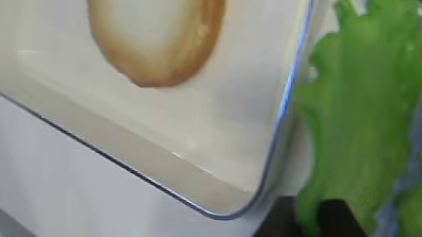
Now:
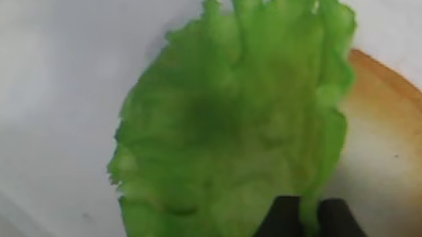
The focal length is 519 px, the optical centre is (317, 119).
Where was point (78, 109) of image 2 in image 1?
[72, 9]
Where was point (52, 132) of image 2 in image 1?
[63, 27]
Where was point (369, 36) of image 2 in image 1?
out of view
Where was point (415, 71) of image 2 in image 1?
out of view
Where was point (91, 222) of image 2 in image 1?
[87, 70]
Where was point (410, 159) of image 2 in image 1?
out of view
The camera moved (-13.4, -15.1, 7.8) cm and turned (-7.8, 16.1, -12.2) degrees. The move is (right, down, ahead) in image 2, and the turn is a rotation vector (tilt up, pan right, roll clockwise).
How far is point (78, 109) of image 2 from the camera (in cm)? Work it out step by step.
Same point in image 1: (72, 9)
Lens distortion: small
Without the rotation = (72, 9) rotated by (7.8, -16.1, 12.2) degrees = (-111, -180)
Disparity in y = -180 - 109 = -289 px
Pixels from centre = -180 - 119 = -299 px
Depth = (focal length * move down - pixels from centre * move ahead) / disparity = (519 * (-15.1) - (-299) * 7.8) / (-289) = (-7836.9 - (-2332.2)) / (-289) = -5504.7 / (-289) = 19.0 cm
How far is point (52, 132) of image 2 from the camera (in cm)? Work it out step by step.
Same point in image 1: (63, 27)
Lens distortion: small
Without the rotation = (63, 27) rotated by (7.8, -16.1, 12.2) degrees = (-128, -161)
Disparity in y = -161 - 132 = -293 px
Pixels from centre = -161 - 119 = -280 px
Depth = (focal length * move down - pixels from centre * move ahead) / disparity = (519 * (-15.1) - (-280) * 7.8) / (-293) = (-7836.9 - (-2184)) / (-293) = -5652.9 / (-293) = 19.3 cm
